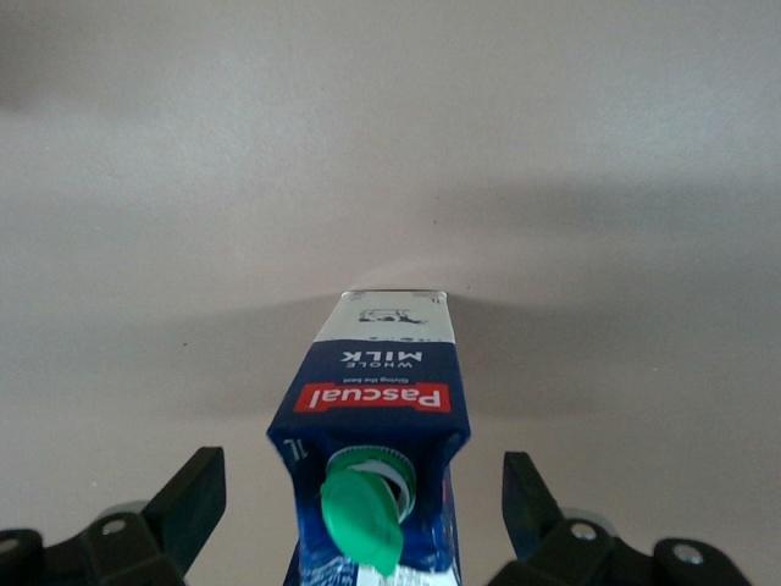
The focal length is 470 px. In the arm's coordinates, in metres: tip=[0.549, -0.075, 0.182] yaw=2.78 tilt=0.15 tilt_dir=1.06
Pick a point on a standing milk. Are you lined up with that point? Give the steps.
Standing milk: pixel (372, 469)
Going straight down, the gripper lands at: (364, 477)
Gap right in the picture: about 0.004 m
Gap up in the picture: about 0.009 m
Picture right, in the arm's axes = (cos(yaw), sin(yaw)) = (cos(2.78), sin(2.78)) = (-0.935, 0.354)
Picture up, in the arm's axes = (-sin(yaw), cos(yaw)) = (-0.354, -0.935)
Move = gap right * picture right + gap up * picture up = 0.004 * (-0.935, 0.354) + 0.009 * (-0.354, -0.935) = (-0.007, -0.007) m
New position = tip + move = (0.549, -0.075) + (-0.007, -0.007) = (0.542, -0.082) m
Distance to move = sqrt((-0.007)^2 + (-0.007)^2) = 0.010 m
Lined up (within 0.02 m)? 0.010 < 0.02, so yes
